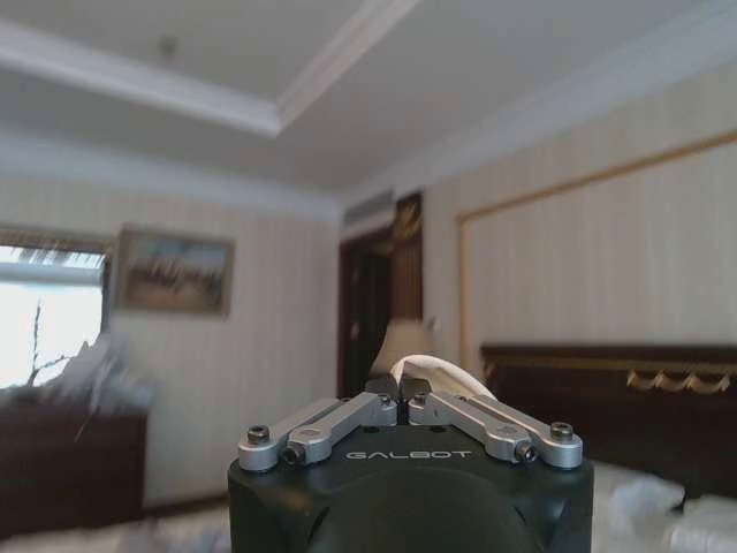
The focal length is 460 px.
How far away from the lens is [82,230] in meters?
3.016

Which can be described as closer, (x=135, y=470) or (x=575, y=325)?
(x=575, y=325)

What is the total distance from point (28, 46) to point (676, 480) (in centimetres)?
335.9

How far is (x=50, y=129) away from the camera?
2.755m

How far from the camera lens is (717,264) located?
1705mm

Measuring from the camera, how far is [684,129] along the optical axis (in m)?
1.841

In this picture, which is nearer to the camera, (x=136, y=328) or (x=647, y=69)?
(x=647, y=69)

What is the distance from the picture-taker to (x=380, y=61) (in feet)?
6.924

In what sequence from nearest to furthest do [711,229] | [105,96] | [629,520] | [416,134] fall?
[629,520] → [711,229] → [105,96] → [416,134]

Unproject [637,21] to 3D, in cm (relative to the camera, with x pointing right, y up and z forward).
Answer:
(110.2, 108.1, 186.3)

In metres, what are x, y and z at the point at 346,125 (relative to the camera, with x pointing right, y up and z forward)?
(-0.150, 0.949, 2.734)

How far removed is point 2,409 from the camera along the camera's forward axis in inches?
91.36

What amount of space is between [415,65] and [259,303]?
223.1 cm

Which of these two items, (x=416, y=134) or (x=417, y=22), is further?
(x=416, y=134)

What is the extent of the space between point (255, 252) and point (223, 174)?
25.73 inches

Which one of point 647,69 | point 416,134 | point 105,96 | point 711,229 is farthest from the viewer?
point 416,134

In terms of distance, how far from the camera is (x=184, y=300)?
3335 millimetres

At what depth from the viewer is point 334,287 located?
160.10 inches

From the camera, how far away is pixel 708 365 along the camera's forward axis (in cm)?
165.5

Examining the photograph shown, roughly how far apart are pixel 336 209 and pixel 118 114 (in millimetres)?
1968

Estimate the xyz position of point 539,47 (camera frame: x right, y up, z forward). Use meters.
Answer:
(0.756, 1.052, 2.020)

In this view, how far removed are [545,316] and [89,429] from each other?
8.376 ft

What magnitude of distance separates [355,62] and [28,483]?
2.702 m
